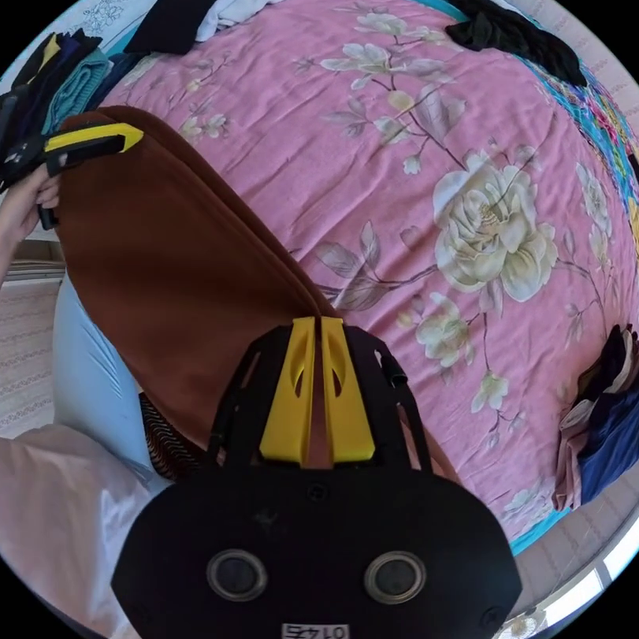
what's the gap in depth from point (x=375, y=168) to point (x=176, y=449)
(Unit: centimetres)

27.1 centimetres

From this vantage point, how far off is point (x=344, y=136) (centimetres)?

22.6 centimetres

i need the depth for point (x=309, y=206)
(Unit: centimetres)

24.1 centimetres

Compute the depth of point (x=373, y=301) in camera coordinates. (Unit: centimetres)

24.5 centimetres

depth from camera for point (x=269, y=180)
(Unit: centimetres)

23.7 centimetres

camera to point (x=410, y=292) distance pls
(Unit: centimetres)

24.1 centimetres

